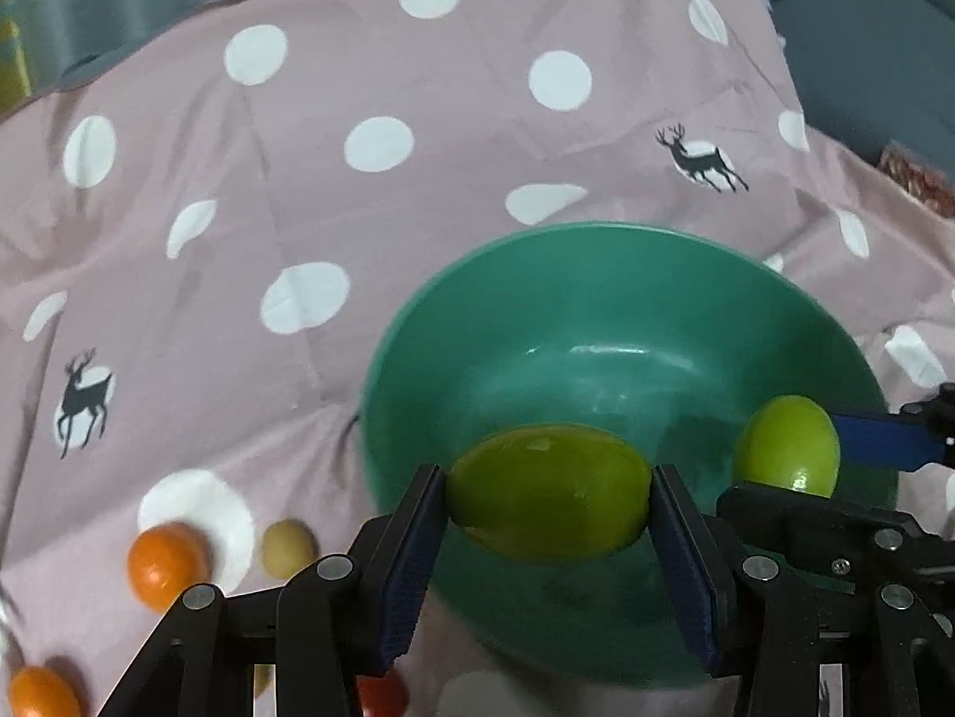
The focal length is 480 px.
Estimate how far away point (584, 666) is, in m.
0.110
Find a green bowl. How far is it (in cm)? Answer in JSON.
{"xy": [652, 335], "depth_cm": 26.7}
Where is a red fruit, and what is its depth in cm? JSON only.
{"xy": [386, 697], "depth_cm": 13.8}
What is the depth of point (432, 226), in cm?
35.7
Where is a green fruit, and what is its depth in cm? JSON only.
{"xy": [538, 494], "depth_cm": 10.0}
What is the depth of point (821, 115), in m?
0.507
